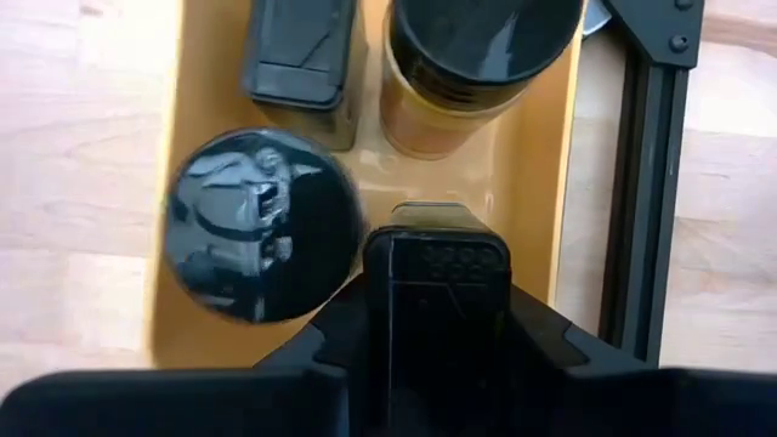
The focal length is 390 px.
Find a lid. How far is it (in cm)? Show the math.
Location: (262, 232)
Edge pixels: (170, 187), (353, 263)
Size in pixels = √((353 − 170)² + (263 − 187)²) = 198 px
Physical size ≈ 4.4 cm
Depth = focal length × physical size ÷ size in pixels = 390 × 4.4 ÷ 198 = 8.7 cm
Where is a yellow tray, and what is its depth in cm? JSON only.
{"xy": [503, 175], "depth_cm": 19.3}
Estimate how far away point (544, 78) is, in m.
0.167
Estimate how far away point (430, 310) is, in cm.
7.8
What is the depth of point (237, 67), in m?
0.152
